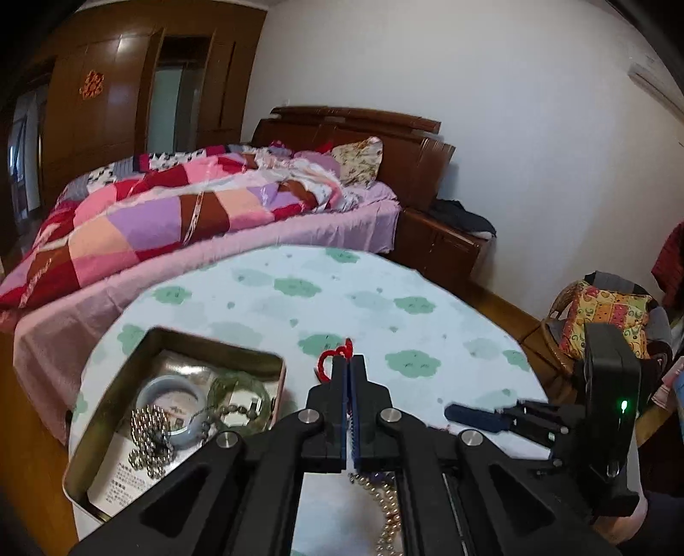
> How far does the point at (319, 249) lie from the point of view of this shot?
Approx. 489 mm
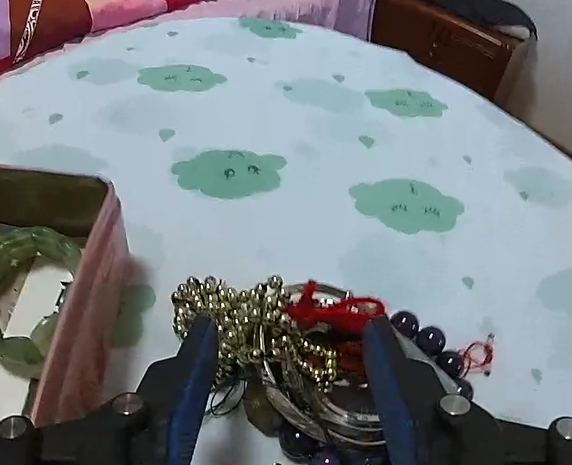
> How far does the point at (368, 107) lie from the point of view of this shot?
Approx. 299 mm
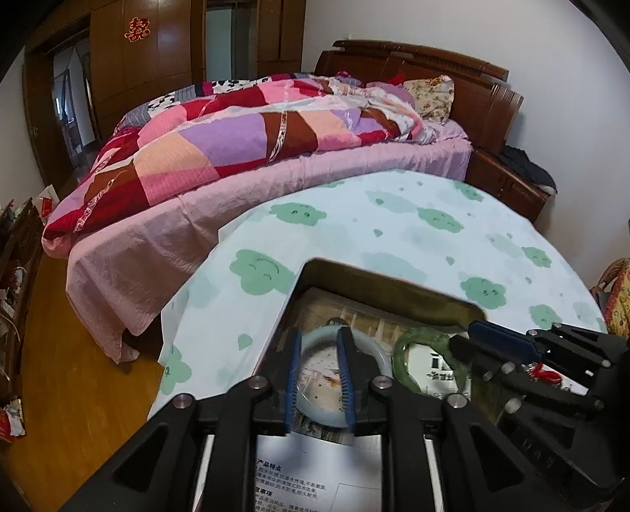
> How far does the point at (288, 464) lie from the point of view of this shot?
Approx. 110 mm
